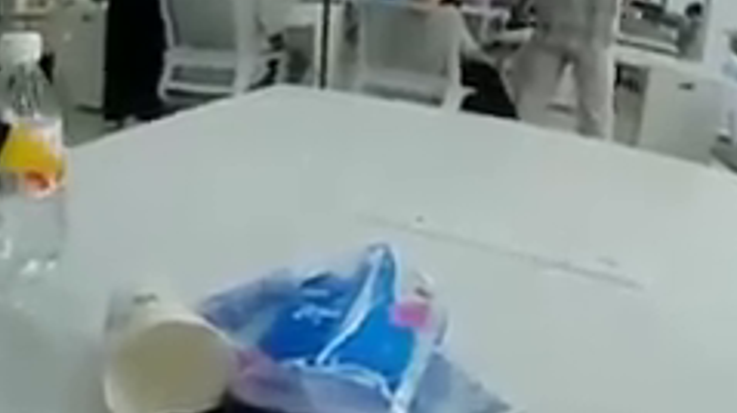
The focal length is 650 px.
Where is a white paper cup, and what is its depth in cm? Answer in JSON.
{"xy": [171, 362], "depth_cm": 35.1}
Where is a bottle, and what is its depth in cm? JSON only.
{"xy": [26, 198], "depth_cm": 40.8}
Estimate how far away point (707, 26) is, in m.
4.57
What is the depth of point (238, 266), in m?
0.55
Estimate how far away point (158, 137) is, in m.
0.91
